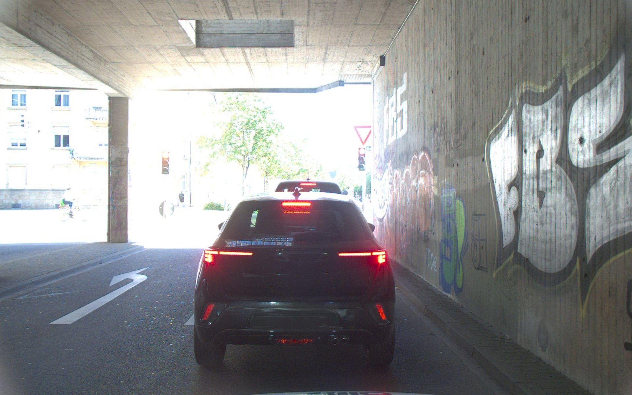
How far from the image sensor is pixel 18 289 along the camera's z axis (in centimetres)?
809

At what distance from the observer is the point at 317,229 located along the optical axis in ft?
14.5

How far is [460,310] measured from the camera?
22.3 ft

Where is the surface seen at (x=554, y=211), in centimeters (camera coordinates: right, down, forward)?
(204, 14, 466)

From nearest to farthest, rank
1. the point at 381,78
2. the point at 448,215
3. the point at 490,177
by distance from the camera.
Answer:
the point at 490,177
the point at 448,215
the point at 381,78

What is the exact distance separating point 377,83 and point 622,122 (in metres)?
11.6

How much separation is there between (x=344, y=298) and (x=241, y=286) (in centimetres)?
84

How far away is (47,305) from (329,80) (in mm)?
11144

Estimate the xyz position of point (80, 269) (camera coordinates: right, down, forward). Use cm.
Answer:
(-476, 142, 1050)

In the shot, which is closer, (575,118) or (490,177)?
(575,118)

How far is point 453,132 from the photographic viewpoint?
7.67 m

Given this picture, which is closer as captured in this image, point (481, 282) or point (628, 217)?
point (628, 217)

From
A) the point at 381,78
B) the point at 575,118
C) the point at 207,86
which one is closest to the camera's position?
the point at 575,118

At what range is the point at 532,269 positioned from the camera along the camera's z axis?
16.7ft

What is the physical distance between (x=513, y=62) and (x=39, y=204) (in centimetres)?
4914

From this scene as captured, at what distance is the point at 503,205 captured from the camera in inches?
226

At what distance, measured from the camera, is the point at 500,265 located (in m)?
5.90

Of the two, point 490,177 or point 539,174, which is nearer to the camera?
point 539,174

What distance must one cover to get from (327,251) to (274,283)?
49cm

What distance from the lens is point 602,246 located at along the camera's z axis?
396cm

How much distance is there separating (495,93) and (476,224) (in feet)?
5.24

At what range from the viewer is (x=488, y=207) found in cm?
623

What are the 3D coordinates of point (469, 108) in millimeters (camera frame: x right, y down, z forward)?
(1930, -1061, 6920)
